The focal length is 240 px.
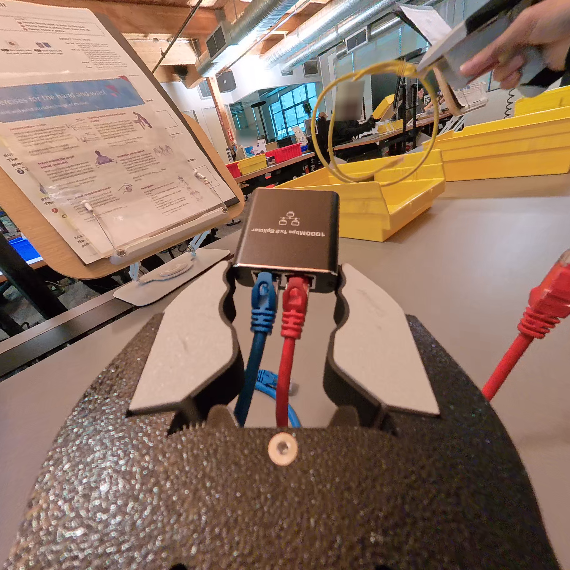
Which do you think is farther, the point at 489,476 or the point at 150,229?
the point at 150,229

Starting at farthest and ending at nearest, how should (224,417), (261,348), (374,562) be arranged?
(261,348)
(224,417)
(374,562)

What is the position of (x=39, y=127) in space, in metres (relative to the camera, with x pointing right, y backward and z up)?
(-0.354, -0.345, 0.227)

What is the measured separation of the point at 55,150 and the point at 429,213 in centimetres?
63.0

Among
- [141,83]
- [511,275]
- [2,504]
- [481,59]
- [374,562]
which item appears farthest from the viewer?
[141,83]

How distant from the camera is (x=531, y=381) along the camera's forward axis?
16.8cm

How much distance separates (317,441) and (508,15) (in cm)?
48.1

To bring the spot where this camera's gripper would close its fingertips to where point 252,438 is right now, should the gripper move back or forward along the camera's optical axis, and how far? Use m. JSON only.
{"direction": "back", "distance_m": 0.092}

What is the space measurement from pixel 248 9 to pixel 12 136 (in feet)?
17.540

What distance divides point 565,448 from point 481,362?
6.2cm

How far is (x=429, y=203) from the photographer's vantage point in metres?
0.456

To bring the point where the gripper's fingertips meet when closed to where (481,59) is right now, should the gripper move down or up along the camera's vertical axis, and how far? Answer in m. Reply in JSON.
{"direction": "up", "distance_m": 0.261}

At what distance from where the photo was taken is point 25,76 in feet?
1.156

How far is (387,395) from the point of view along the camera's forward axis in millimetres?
63

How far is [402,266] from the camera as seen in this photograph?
33.2 centimetres

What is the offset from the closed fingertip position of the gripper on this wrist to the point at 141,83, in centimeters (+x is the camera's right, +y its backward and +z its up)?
(-26.9, -30.6, 36.7)

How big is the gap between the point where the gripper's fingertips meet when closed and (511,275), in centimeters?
27.7

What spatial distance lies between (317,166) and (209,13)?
3931 millimetres

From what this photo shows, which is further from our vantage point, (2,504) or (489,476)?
(2,504)

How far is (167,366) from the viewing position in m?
0.070

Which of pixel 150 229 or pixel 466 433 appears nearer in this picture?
pixel 466 433

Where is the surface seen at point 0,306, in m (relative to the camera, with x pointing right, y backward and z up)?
(-3.039, -2.551, -0.226)

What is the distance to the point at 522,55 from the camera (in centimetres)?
29.0

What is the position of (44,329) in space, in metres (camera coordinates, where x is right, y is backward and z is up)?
(-0.447, -0.445, -0.083)

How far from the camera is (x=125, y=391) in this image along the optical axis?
6.3 cm

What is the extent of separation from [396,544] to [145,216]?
451mm

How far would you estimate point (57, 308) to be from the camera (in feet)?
2.173
